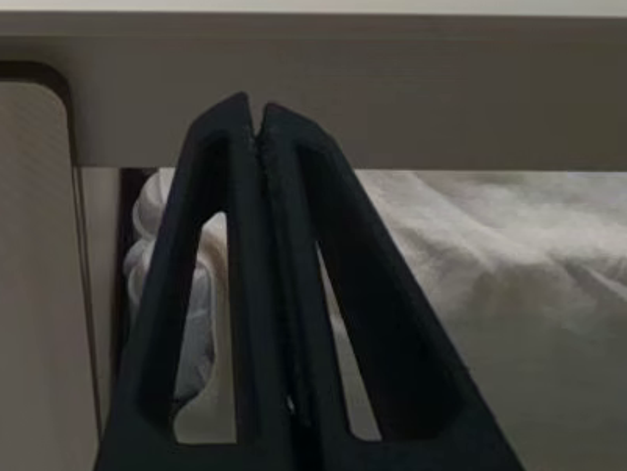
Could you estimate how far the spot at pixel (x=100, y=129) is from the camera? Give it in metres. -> About 0.502 m
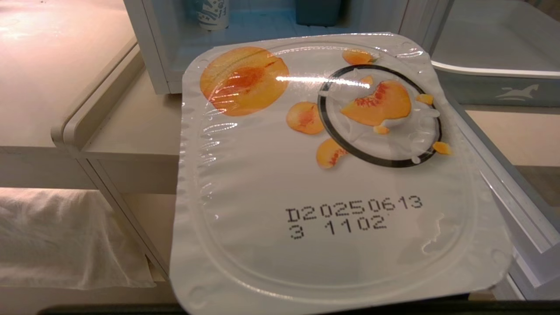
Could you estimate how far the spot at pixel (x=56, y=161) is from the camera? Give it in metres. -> About 0.394 m
